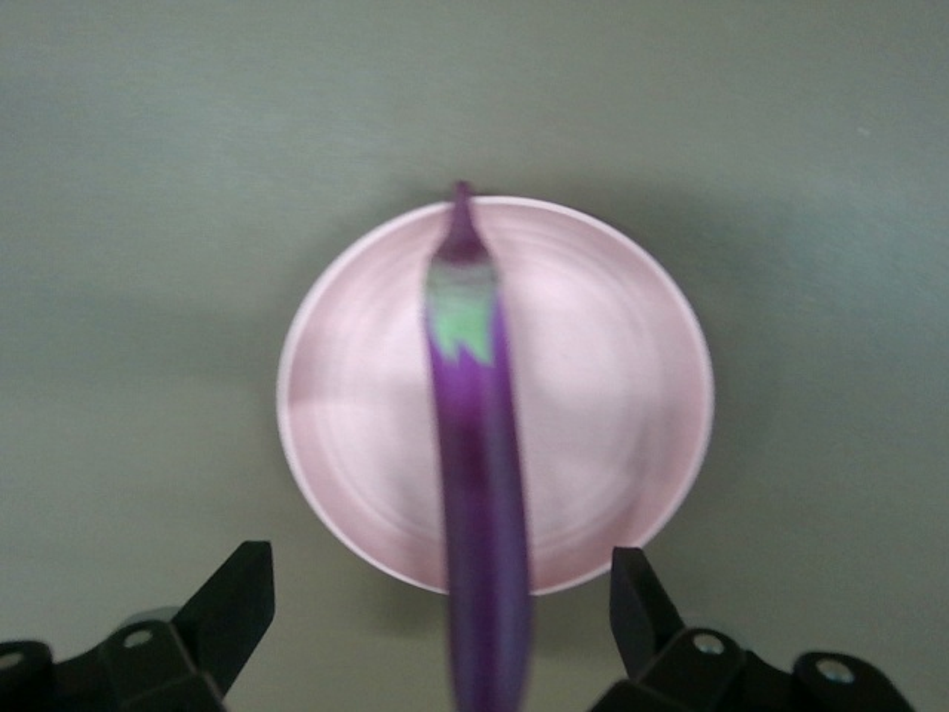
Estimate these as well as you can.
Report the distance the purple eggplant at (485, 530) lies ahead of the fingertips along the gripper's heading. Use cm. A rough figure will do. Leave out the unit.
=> 8
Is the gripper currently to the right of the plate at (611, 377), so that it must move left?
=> No
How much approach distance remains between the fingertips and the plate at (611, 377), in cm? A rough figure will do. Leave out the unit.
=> 12
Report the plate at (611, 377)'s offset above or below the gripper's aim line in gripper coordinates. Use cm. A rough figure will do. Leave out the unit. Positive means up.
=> 4
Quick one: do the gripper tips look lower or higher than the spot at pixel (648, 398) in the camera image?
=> Lower
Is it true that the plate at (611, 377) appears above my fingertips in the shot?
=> Yes
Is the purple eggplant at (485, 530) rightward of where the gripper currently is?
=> Yes
